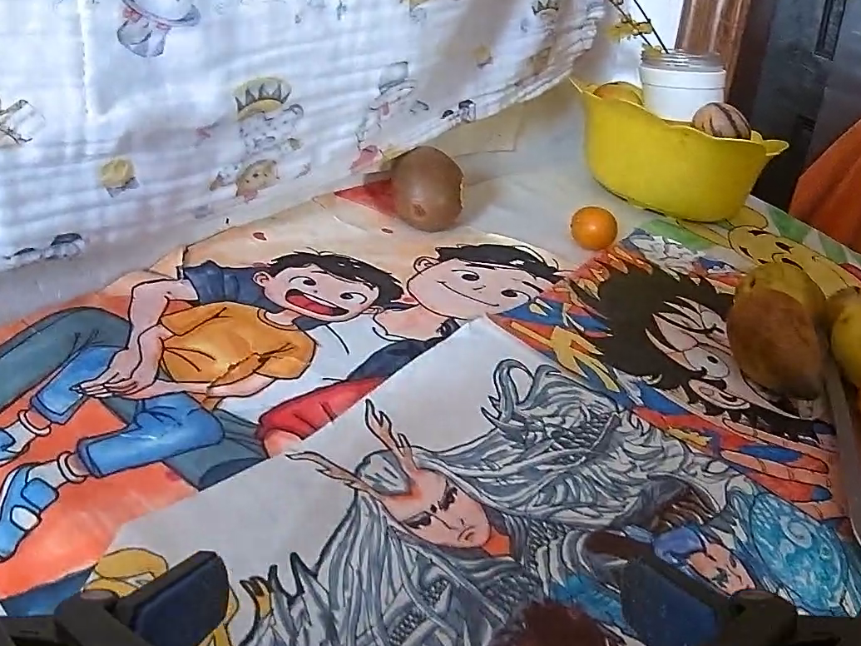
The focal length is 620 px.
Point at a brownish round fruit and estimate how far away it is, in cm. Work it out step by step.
Position in the image: (426, 177)
Opposite edges: (393, 188), (462, 188)
Size in pixels = 462 - 393 = 69 px
Real size ≈ 4.7 cm
Depth = focal length · real size / size in pixels = 620 · 4.7 / 69 = 42.2 cm
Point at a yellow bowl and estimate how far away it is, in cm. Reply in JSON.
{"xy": [652, 162], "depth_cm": 48.1}
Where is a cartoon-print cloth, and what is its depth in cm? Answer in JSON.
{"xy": [33, 46], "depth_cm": 16.6}
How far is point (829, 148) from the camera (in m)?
0.693
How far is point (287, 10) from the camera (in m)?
0.240
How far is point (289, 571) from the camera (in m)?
0.177
